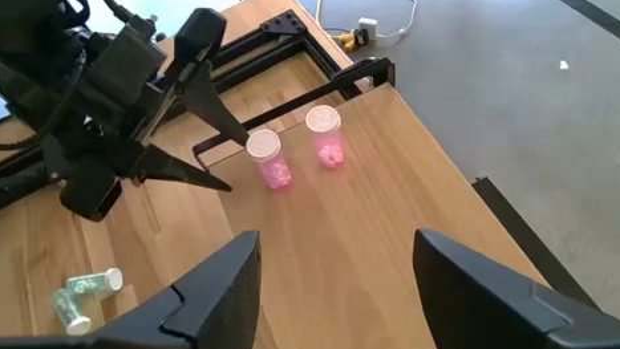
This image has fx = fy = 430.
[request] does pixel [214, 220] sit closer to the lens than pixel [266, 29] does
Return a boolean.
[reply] True
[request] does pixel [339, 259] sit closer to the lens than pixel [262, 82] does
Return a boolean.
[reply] True
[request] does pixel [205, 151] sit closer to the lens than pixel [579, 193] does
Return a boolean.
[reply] True
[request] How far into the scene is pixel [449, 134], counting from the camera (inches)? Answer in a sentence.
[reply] Judging by eye, pixel [449, 134] is 62.1 inches from the camera.
